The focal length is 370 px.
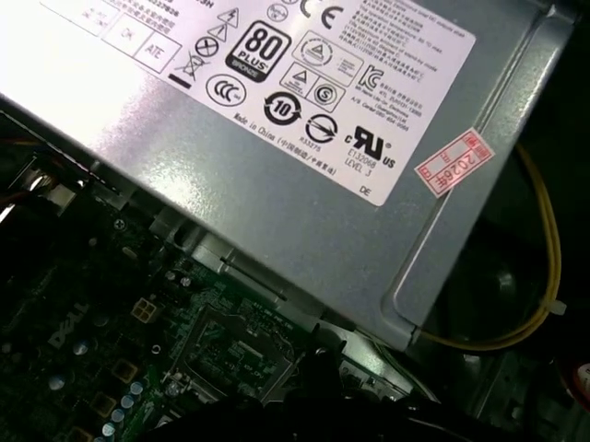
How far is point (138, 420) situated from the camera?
0.591 feet

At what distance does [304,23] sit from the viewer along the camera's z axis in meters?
0.072

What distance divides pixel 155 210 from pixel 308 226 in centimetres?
17.0

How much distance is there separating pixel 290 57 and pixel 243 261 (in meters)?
0.151

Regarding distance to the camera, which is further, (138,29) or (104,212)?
(104,212)

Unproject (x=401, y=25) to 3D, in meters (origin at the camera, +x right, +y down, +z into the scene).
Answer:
(0.021, -0.041, 0.073)

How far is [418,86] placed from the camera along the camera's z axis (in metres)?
0.071

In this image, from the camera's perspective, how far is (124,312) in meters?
0.193

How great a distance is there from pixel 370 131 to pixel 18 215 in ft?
0.580

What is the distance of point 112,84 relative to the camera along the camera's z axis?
0.222ft

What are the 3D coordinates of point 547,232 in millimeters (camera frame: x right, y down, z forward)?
(92, 3, 132)

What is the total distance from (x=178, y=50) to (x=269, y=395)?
0.171 meters

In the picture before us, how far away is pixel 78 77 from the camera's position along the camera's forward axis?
6.8cm

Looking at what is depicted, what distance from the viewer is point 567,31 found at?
75 millimetres

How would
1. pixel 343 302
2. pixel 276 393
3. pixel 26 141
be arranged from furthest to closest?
pixel 276 393, pixel 26 141, pixel 343 302

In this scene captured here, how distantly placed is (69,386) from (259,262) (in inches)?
7.11

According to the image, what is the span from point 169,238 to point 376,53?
0.546 feet

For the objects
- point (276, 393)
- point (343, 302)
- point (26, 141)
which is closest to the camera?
point (343, 302)

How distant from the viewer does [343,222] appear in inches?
2.54

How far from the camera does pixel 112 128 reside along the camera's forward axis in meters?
0.066

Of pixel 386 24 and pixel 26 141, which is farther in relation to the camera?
pixel 26 141

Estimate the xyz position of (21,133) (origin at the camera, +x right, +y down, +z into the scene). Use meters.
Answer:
(-0.102, -0.034, 0.134)
